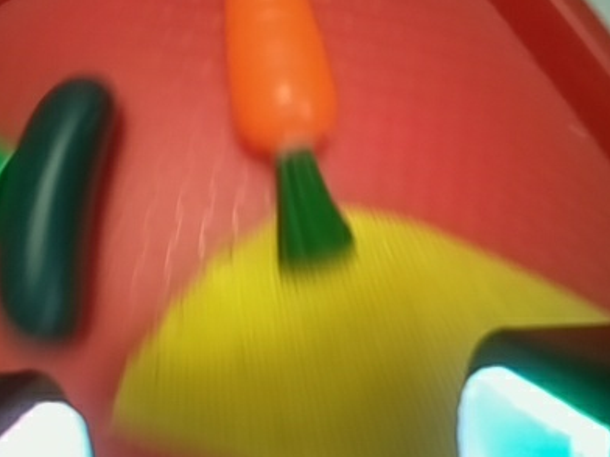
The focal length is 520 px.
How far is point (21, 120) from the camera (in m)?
0.150
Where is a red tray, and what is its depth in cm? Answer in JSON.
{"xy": [498, 123], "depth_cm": 16.3}
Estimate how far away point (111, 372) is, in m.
0.143
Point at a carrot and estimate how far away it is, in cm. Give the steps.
Position in the image: (283, 97)
Edge pixels: (229, 70), (327, 59)
Span in pixels = √((327 - 229)² + (70 - 59)²) = 99 px
True span ≈ 2.6 cm
Distance = focal length × true span / span in pixels = 520 × 2.6 / 99 = 13.7 cm
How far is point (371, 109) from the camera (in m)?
0.160
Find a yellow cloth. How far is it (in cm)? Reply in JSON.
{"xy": [308, 384], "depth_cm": 12.6}
